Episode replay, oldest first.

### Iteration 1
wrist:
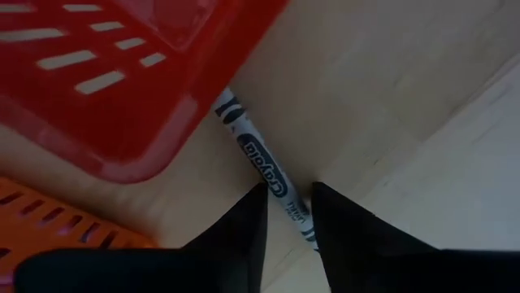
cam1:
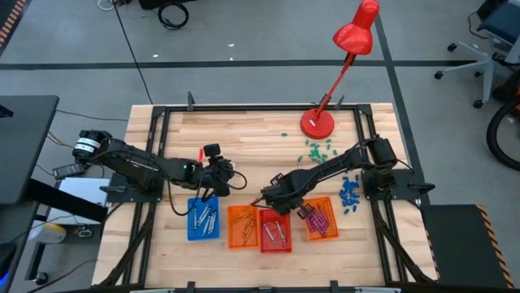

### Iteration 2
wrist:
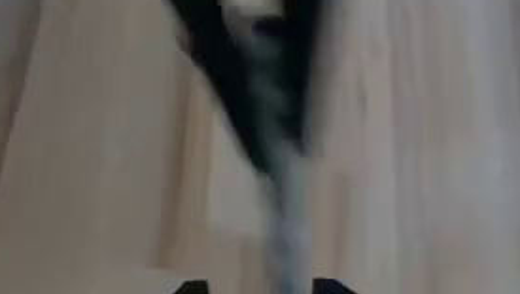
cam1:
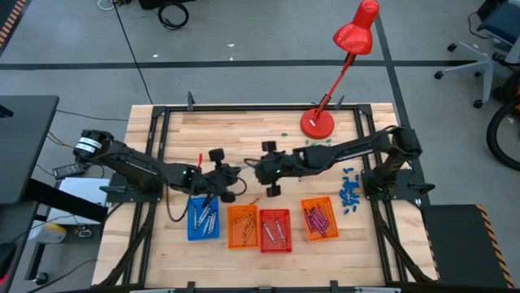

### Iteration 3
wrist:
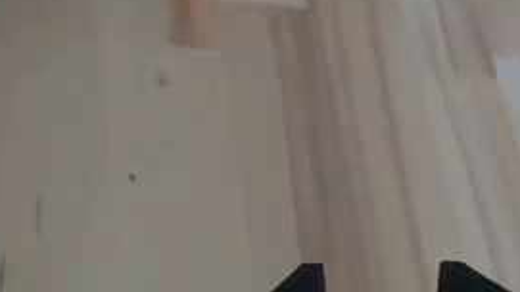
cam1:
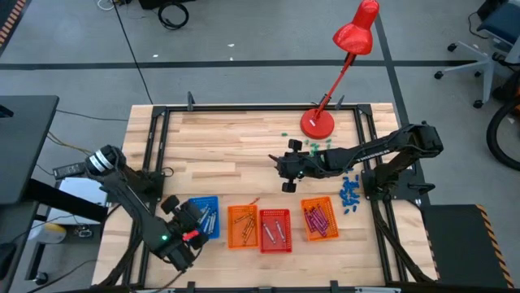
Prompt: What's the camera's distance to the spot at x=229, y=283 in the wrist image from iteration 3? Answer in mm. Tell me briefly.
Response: Maybe 222 mm.

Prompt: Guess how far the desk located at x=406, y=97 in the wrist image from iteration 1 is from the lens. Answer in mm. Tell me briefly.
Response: About 96 mm from the camera.

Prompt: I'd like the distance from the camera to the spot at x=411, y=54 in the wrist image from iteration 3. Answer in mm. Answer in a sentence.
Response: It's about 297 mm away.

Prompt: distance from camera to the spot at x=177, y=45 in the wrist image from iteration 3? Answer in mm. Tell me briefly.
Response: Roughly 263 mm.

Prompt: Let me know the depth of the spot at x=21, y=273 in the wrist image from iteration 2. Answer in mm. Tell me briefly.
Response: Roughly 230 mm from the viewpoint.

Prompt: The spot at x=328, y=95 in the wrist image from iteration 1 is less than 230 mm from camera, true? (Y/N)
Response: Y

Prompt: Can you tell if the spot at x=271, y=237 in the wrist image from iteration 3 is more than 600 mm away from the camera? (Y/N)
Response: N

